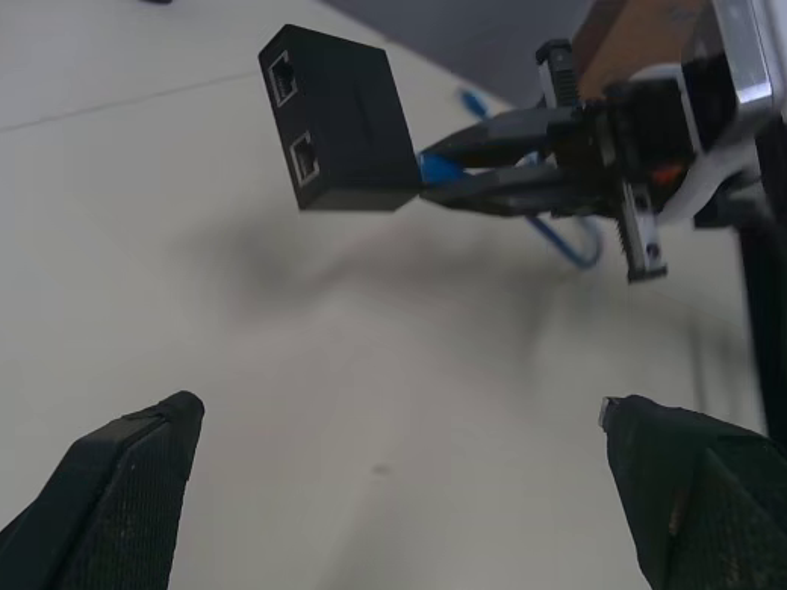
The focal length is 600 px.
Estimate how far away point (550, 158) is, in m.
0.242
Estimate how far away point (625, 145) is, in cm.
22.6
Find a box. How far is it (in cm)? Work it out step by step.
Pixel: (335, 117)
Edge pixels: (316, 32), (364, 210)
Size in the image = sqrt((364 - 316)^2 + (210 - 32)^2) = 184 px
Real size: about 6.0 cm
Distance from the camera = focal length * real size / size in the image = 600 * 6.0 / 184 = 19.6 cm
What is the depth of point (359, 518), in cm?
22.0
